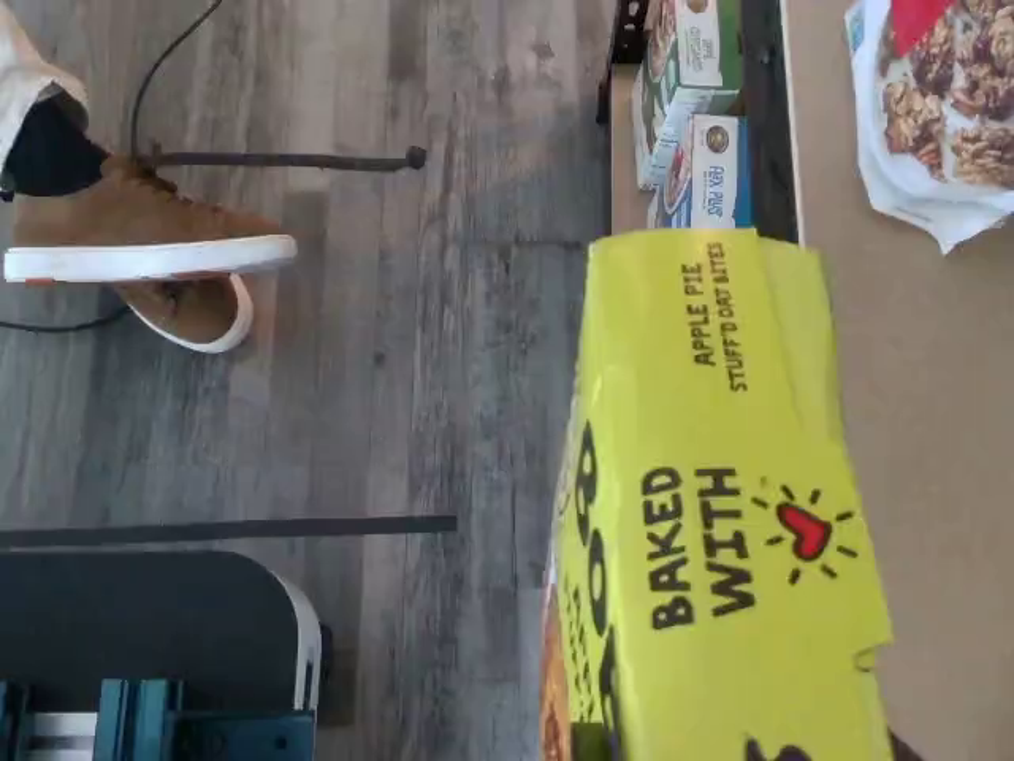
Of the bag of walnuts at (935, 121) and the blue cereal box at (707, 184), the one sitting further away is the blue cereal box.
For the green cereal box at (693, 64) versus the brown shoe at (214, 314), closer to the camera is the green cereal box.
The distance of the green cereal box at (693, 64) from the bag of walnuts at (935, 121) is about 25 inches.
